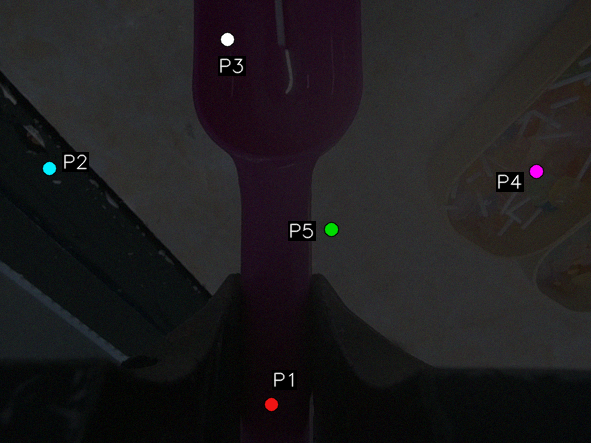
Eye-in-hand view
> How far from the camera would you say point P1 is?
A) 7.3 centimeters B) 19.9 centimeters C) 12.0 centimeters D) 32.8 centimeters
C
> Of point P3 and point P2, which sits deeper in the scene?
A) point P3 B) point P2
B
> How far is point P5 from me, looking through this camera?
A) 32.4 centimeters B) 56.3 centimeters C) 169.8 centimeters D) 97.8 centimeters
A
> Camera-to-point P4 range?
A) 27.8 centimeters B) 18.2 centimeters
A
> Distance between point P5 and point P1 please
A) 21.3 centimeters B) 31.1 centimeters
A
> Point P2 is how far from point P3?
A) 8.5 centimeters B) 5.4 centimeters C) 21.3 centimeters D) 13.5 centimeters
C
